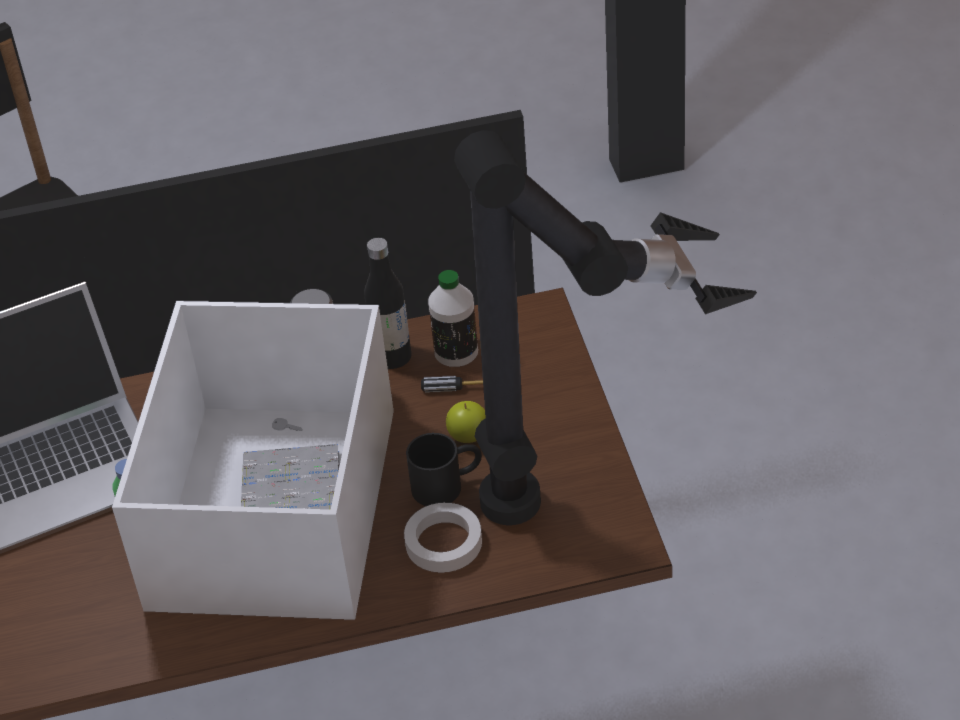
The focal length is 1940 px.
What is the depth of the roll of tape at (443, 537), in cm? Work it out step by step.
Real size ≈ 10.9 cm
Opposite edges: (404, 537), (481, 537)
Size in the image = 481 - 404 = 77 px
Depth = focal length * real size / size in the image = 1940 * 10.9 / 77 = 274.6 cm
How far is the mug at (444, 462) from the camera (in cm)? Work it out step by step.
Real size ≈ 9.8 cm
Opposite edges: (441, 434), (450, 502)
Size in the image = sqrt((450 - 441)^2 + (502 - 434)^2) = 69 px
Depth = focal length * real size / size in the image = 1940 * 9.8 / 69 = 275.5 cm
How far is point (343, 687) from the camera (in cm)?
372.3
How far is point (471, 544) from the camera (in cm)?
273.1
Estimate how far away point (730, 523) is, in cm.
394.9
